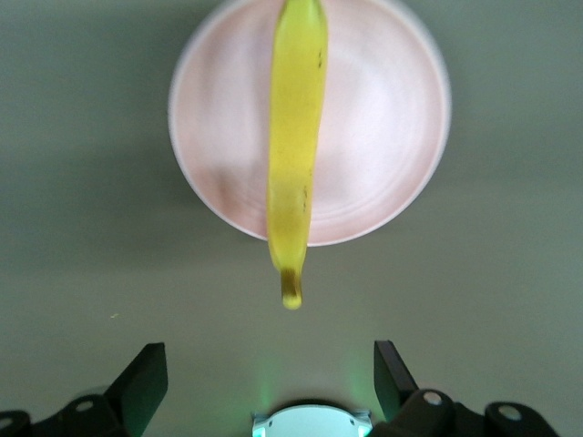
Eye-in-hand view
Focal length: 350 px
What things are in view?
A yellow banana, a pale pink plate, a grey-green surface and a black gripper with a lighter, glowing middle part.
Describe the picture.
A yellow banana lies across a round pale pink plate on a plain grey-green surface, with a robot gripper's black fingers at the bottom edge.
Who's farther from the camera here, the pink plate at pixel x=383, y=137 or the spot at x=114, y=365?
The spot at x=114, y=365.
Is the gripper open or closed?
It's open.
